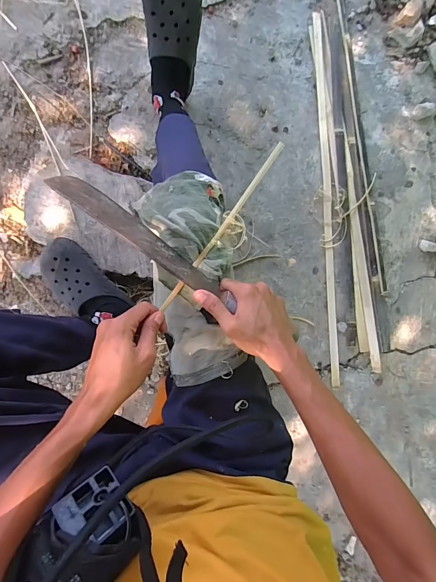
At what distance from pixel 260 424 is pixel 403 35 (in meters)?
1.124

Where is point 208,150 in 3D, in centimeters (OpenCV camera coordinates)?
(-2.5, -36.8, 84.7)

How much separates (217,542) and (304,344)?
55.2cm

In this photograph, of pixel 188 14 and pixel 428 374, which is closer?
pixel 188 14

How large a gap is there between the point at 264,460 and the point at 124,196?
619mm

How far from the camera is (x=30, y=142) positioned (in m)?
0.796

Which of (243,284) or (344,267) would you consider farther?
(344,267)

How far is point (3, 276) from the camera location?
0.779m

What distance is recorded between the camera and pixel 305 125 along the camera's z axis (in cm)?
88.4

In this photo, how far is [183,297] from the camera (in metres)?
0.455

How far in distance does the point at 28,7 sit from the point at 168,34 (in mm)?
458

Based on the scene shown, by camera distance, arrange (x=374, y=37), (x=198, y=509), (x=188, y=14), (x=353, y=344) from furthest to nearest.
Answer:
(x=374, y=37) → (x=353, y=344) → (x=188, y=14) → (x=198, y=509)

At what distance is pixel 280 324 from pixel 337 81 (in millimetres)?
803

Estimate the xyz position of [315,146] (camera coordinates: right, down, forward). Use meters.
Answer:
(0.266, -0.393, 0.881)

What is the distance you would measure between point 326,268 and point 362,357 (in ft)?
0.840

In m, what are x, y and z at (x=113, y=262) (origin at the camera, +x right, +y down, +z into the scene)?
(-0.250, -0.068, 0.764)

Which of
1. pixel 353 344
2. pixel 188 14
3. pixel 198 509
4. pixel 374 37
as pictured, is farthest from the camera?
pixel 374 37

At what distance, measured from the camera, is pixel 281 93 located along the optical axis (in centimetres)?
89.1

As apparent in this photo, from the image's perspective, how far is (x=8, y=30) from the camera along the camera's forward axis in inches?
31.97

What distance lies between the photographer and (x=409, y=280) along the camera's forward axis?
0.887 m

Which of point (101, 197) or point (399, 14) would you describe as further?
point (399, 14)

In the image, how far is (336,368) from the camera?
840mm

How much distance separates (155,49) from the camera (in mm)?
682
